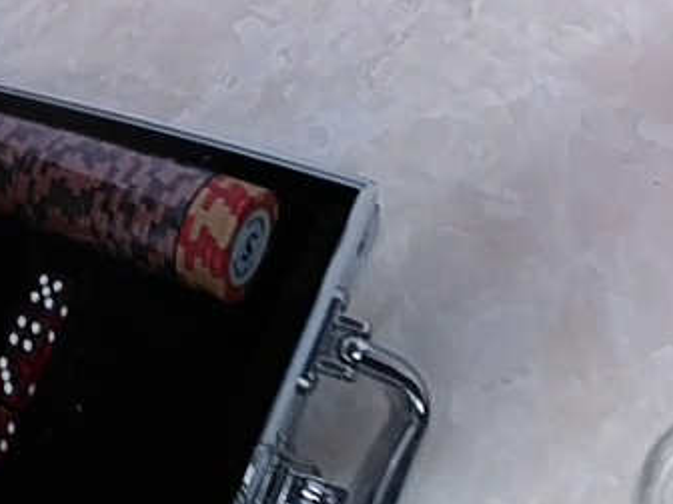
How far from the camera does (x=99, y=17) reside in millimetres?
327

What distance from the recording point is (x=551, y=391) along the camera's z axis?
228 millimetres

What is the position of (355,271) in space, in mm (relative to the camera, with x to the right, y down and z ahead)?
(6, 6, 232)

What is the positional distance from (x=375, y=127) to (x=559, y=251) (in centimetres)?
8.7

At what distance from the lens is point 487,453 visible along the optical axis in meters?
0.222

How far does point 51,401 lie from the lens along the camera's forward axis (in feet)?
0.766

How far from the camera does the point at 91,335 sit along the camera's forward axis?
9.54 inches

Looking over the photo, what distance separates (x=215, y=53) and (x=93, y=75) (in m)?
0.059

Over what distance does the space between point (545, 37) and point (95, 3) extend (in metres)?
0.218

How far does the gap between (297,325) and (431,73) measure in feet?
0.438

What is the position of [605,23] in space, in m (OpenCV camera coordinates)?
(0.119, -0.107, 0.294)

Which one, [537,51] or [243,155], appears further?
[537,51]

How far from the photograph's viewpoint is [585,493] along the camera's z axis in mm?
212

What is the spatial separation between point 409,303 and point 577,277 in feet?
0.202

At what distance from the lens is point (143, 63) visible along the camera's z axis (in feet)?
1.014

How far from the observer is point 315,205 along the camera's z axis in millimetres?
235

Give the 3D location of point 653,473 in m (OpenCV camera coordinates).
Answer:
(0.106, 0.073, 0.212)

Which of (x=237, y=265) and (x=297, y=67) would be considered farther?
(x=297, y=67)

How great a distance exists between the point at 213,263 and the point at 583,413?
0.131m

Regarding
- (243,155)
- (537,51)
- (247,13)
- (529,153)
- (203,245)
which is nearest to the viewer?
(203,245)

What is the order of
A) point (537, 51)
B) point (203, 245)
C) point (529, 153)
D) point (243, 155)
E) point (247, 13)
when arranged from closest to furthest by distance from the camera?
point (203, 245) → point (243, 155) → point (529, 153) → point (537, 51) → point (247, 13)

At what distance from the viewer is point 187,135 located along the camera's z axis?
0.247m

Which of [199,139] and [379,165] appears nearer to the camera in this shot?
[199,139]
